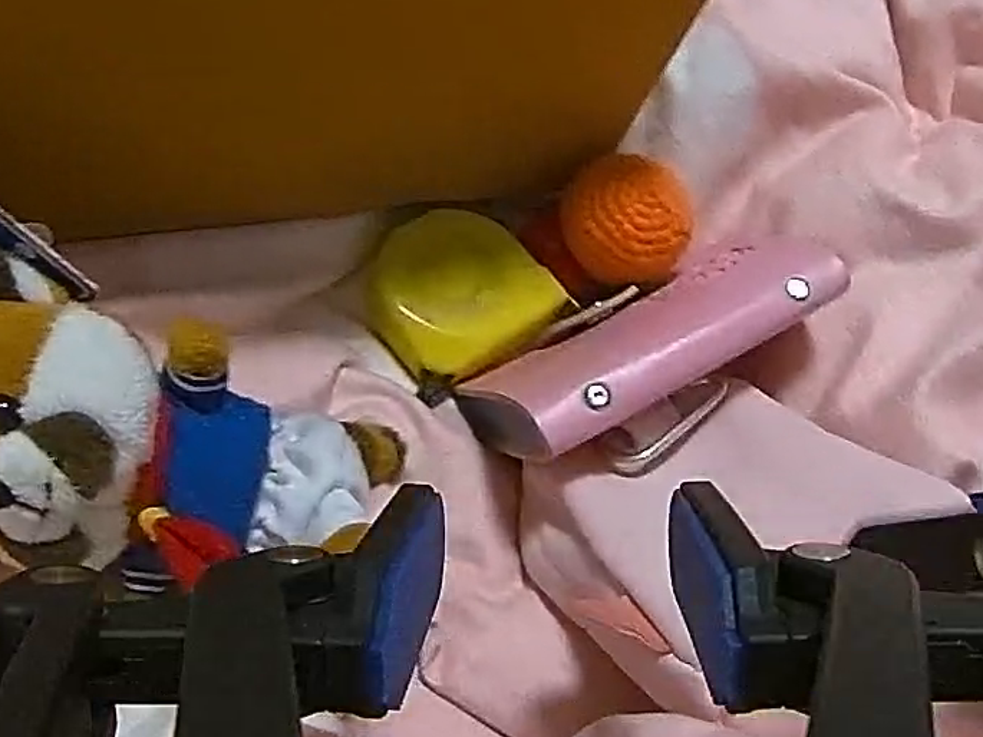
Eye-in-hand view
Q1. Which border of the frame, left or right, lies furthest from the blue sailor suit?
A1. right

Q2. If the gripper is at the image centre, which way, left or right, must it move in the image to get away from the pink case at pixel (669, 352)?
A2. left

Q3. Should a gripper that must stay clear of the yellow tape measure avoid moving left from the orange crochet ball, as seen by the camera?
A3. yes

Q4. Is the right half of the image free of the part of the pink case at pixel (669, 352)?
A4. no

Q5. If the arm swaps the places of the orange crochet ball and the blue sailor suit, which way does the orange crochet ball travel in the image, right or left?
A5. left

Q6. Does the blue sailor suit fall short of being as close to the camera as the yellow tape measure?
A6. no

